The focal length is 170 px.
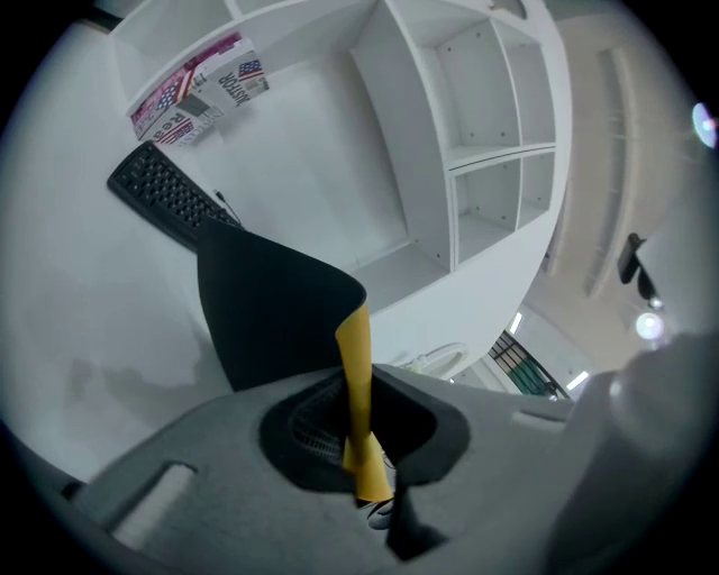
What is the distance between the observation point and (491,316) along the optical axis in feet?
4.08

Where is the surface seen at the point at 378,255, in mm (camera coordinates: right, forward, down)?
(76, 665, -124)

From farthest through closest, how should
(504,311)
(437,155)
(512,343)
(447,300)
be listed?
(512,343)
(504,311)
(447,300)
(437,155)

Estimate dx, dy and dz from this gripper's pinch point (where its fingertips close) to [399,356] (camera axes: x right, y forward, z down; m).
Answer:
(0.277, 1.016, 0.442)

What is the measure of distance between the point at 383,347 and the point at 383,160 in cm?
94.6

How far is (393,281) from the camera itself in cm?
54.1

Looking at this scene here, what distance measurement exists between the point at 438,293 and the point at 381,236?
0.47 metres

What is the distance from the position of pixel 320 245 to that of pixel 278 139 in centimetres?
35.9

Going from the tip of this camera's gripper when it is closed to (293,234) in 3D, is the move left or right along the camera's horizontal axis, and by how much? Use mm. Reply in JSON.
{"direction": "left", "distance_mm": 224}

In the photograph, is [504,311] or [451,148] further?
[504,311]

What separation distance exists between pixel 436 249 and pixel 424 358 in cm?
100.1

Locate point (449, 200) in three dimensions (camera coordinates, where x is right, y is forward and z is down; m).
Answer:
(0.208, 0.336, -0.197)

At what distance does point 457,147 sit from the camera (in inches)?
16.40

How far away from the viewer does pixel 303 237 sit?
546mm

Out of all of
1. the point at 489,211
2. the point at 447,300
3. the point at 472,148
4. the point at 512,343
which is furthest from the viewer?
the point at 512,343

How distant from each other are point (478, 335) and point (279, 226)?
175.8 centimetres

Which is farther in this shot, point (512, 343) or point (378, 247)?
point (512, 343)

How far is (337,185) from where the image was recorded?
48.6 cm

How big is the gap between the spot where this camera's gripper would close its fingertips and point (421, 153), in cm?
43.8

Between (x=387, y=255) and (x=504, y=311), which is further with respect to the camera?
(x=504, y=311)

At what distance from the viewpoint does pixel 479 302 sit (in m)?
1.04

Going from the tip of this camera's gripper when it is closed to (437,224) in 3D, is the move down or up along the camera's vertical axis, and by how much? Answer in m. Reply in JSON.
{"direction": "up", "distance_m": 0.224}

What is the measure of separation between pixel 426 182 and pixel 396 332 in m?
0.78

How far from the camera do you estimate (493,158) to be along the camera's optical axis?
29.4 centimetres

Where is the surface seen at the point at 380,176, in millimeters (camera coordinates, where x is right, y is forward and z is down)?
(71, 501, -363)

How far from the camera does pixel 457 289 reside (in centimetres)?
88.2

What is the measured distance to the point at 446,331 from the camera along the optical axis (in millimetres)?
1122
